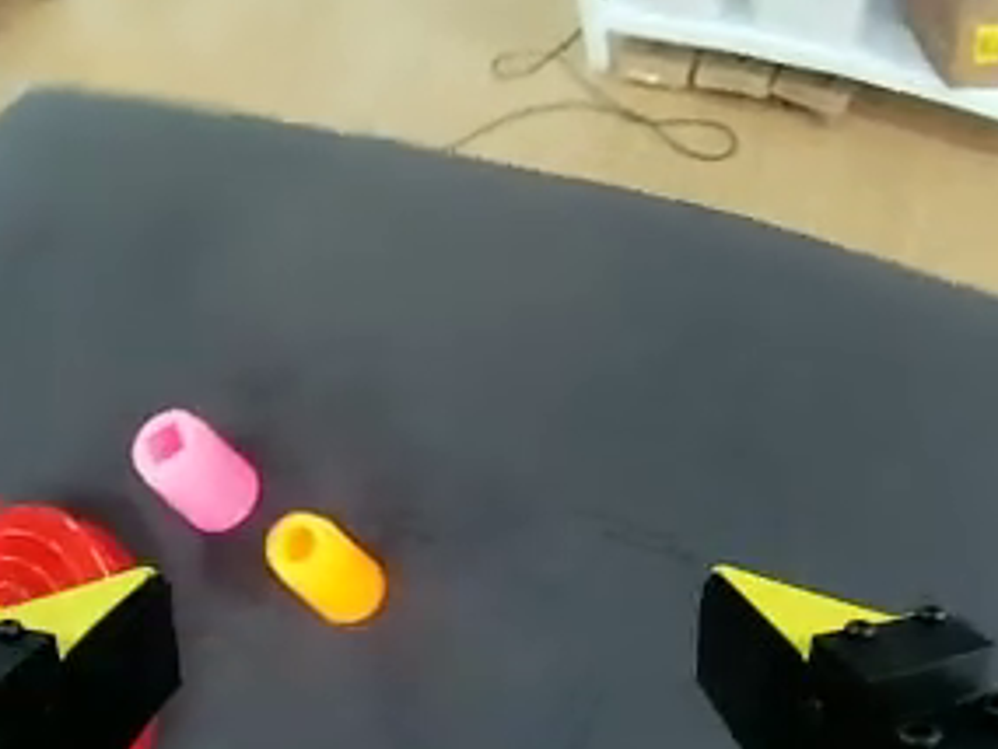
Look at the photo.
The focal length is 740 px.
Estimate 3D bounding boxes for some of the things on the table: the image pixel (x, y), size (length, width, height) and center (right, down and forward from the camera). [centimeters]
- orange cylinder: [309, 554]; [3.2, 2.9, 5.2]; [-6.5, 8.0, 28.0] cm
- pink cylinder: [176, 453]; [3.9, 3.5, 5.5]; [-13.2, 4.7, 31.2] cm

